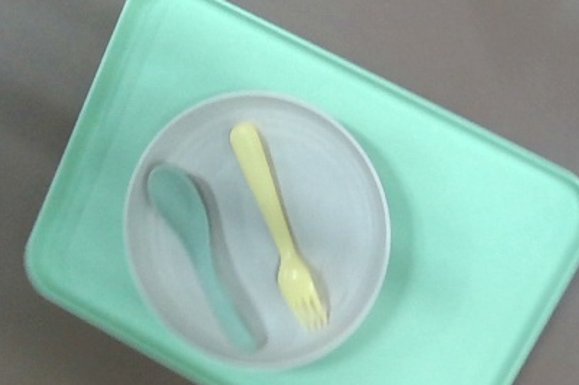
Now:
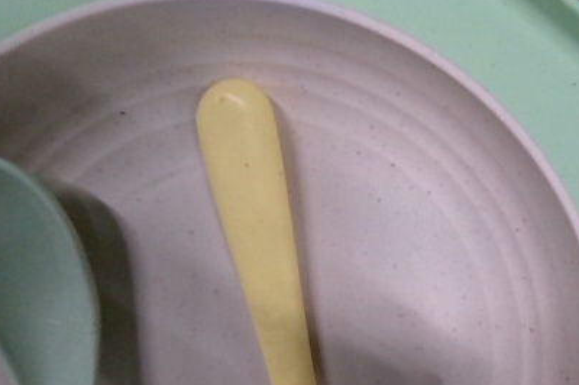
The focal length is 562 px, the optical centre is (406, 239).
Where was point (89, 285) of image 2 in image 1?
[201, 205]
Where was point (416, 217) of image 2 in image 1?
[317, 164]
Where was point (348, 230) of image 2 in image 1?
[292, 173]
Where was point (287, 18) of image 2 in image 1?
[252, 99]
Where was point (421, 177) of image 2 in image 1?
[316, 148]
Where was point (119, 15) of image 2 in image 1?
[198, 110]
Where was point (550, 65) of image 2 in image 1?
[359, 95]
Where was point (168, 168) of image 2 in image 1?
[224, 160]
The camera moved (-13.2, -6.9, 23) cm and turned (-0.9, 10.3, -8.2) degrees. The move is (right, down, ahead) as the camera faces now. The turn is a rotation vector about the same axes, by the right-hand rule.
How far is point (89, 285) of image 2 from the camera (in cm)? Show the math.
In image 1: (201, 205)
Lens distortion: small
Corrected for the turn = (201, 205) rotated by (0.9, -10.3, 8.2) degrees = (86, 154)
Disparity in y = 154 - 285 = -131 px
Pixels from centre = 154 - 239 = -85 px
Depth = (focal length * move down - pixels from centre * move ahead) / disparity = (562 * (-6.9) - (-85) * 23) / (-131) = (-3877.8 - (-1955)) / (-131) = -1922.8 / (-131) = 14.7 cm
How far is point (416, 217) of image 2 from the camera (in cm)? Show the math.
In image 1: (317, 164)
Lens distortion: small
Corrected for the turn = (317, 164) rotated by (0.9, -10.3, 8.2) degrees = (222, 131)
Disparity in x = 222 - 416 = -194 px
Pixels from centre = 222 - 406 = -184 px
Depth = (focal length * move right - pixels from centre * move ahead) / disparity = (562 * (-13.2) - (-184) * 23) / (-194) = (-7418.4 - (-4232)) / (-194) = -3186.4 / (-194) = 16.4 cm
